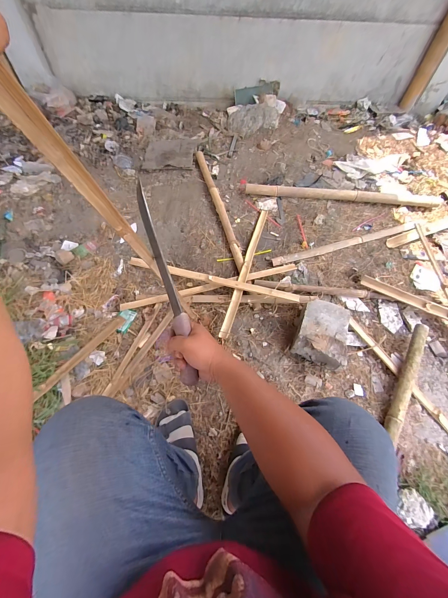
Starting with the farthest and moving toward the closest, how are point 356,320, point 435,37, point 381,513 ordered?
point 435,37
point 356,320
point 381,513

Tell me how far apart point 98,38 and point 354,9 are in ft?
4.408

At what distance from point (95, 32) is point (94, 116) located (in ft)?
1.266

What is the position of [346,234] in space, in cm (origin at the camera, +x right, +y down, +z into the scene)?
(54.8, -29.3, 111.2)

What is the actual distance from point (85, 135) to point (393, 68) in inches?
71.36

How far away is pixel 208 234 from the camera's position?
3.627 feet

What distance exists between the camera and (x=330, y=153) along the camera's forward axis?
4.524ft

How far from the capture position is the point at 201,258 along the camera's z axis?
105.7 cm

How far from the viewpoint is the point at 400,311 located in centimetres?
93.4

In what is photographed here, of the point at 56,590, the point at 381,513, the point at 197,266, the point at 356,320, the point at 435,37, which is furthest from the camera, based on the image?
the point at 435,37

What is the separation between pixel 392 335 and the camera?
0.889 m

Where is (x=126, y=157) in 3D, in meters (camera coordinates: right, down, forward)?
(-0.508, -0.747, 1.322)

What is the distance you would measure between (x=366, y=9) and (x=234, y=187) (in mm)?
1128

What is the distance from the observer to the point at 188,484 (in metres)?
0.583

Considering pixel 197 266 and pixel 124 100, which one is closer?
pixel 197 266

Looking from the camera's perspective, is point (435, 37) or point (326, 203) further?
point (435, 37)

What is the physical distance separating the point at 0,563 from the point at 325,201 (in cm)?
136.0

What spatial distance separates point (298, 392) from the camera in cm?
80.4

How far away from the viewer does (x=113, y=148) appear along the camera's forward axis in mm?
1341

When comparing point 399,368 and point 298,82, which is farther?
point 298,82

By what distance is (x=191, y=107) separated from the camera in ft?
5.239

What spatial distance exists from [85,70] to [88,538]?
208.5cm

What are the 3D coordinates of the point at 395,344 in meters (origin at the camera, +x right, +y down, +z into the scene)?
(0.601, 0.155, 0.876)
